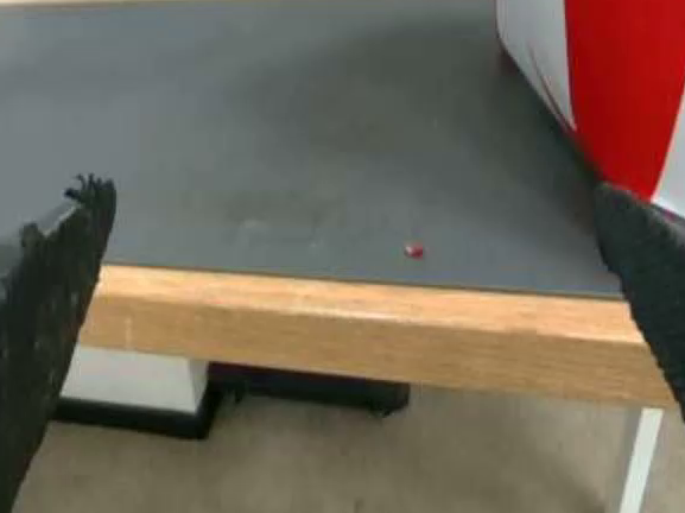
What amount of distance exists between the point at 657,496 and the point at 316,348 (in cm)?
110.9

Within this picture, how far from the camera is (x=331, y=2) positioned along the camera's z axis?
56.8 centimetres

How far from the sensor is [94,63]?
467mm

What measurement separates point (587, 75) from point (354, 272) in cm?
11.8

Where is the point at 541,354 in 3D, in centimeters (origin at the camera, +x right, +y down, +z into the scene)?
(7.9, 2.9, 23.7)

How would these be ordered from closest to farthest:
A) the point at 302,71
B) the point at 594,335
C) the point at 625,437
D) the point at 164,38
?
the point at 594,335 → the point at 302,71 → the point at 164,38 → the point at 625,437

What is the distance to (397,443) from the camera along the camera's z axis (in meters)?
1.227

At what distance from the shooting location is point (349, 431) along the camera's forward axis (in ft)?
4.098

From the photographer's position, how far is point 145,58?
1.546ft

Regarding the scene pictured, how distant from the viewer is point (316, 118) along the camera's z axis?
1.211 ft

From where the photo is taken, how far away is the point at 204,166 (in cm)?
33.0

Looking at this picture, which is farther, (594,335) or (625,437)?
(625,437)

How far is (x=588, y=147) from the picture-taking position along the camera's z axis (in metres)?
0.267

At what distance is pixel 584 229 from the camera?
0.894ft

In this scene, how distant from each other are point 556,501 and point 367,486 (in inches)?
13.87

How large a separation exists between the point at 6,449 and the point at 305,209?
21.6cm

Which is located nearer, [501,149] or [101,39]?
[501,149]

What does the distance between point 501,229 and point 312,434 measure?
1.022 meters

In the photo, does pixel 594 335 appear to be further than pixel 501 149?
No

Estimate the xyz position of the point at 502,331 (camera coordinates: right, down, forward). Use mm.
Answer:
(63, 22, 235)

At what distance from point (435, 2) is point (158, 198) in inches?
13.73

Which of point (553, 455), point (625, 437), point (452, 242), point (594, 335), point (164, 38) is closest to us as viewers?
point (594, 335)

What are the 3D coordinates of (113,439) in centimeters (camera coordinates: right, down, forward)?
(-50.0, 29.8, 125.2)
